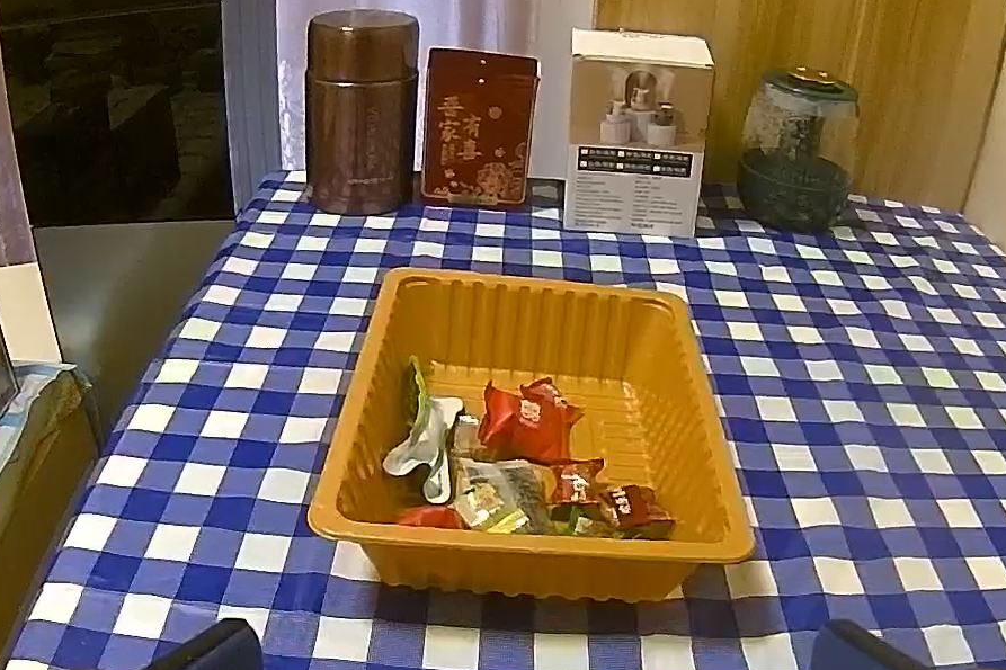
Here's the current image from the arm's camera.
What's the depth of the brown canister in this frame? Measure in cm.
77.0
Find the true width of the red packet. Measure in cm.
10.6
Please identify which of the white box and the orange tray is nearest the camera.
orange tray
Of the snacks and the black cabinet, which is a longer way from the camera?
black cabinet
